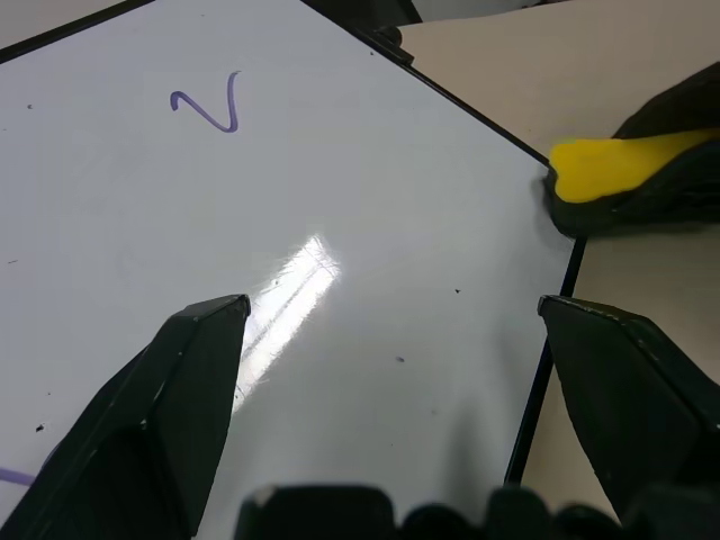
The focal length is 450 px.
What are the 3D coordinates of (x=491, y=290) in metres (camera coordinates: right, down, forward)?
(0.047, 0.007, 0.159)

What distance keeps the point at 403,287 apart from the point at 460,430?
4.8cm

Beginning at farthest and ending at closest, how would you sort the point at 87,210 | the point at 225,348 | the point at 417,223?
the point at 417,223
the point at 87,210
the point at 225,348

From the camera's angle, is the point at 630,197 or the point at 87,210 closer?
the point at 87,210

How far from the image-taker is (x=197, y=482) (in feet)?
0.23

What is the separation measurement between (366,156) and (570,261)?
0.316ft

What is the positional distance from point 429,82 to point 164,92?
0.383 feet

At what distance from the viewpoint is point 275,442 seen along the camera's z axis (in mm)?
110

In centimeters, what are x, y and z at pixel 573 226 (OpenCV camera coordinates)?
(8.9, -1.9, 18.5)

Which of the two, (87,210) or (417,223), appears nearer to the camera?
(87,210)

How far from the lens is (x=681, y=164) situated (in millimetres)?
152

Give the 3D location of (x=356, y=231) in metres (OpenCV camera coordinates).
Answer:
(-0.001, -0.014, 0.153)

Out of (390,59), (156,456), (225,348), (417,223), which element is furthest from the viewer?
(390,59)

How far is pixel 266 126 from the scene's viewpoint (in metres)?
0.16

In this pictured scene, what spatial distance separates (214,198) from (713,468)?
13.4 centimetres

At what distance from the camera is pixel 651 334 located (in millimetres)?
72

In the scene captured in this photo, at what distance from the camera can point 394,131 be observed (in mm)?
185

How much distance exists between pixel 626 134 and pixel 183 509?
0.673ft

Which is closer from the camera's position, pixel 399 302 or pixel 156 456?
pixel 156 456

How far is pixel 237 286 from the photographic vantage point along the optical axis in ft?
0.42

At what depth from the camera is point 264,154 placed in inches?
6.17

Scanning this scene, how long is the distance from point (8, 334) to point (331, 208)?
9.7 cm

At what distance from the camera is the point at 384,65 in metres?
0.20
